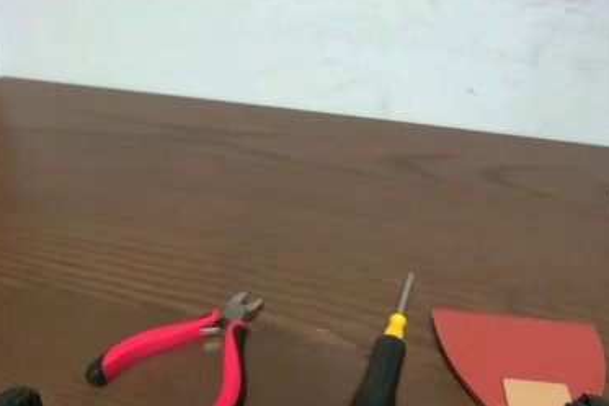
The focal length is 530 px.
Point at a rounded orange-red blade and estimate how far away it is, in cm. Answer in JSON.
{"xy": [497, 346], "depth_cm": 30.6}
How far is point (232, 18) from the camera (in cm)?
57.2
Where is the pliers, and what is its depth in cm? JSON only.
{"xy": [152, 341], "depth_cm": 30.5}
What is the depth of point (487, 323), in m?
0.32
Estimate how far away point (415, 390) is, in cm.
29.3
